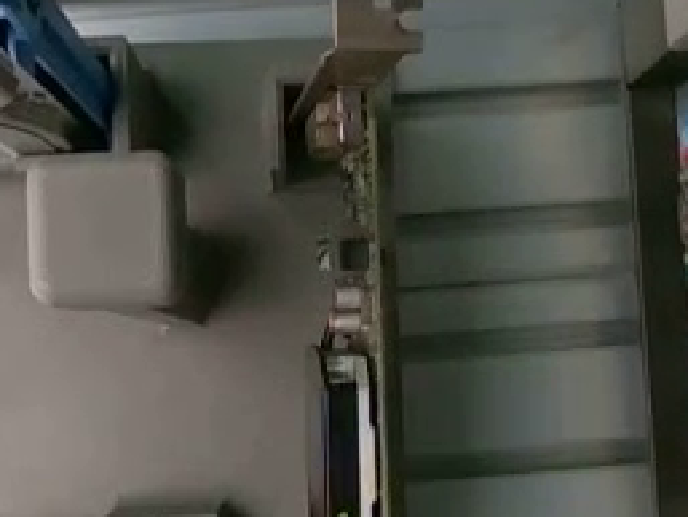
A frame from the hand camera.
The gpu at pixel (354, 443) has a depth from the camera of 262 mm.
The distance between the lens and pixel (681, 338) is 330 mm.
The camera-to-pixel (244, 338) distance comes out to 341 mm.
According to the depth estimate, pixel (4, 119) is 263 mm from the camera.
